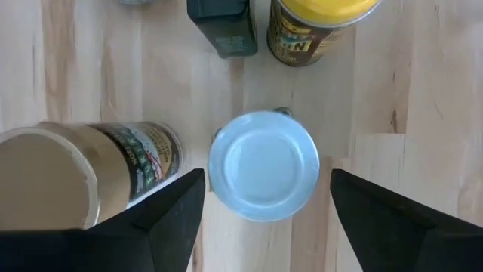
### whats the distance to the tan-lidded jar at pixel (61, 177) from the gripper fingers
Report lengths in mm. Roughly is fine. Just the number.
88

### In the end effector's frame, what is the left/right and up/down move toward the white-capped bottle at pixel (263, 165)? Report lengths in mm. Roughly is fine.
left: 4; up: 12

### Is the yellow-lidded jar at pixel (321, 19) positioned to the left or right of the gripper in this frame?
right

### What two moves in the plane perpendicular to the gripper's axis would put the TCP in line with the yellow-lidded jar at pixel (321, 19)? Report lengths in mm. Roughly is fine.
right: 19; up: 65

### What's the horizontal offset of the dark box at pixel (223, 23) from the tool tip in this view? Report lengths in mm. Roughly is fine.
left: 23

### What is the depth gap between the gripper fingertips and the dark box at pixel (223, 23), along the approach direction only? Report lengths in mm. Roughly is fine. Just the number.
40

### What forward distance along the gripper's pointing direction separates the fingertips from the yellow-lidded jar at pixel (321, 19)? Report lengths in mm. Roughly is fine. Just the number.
9

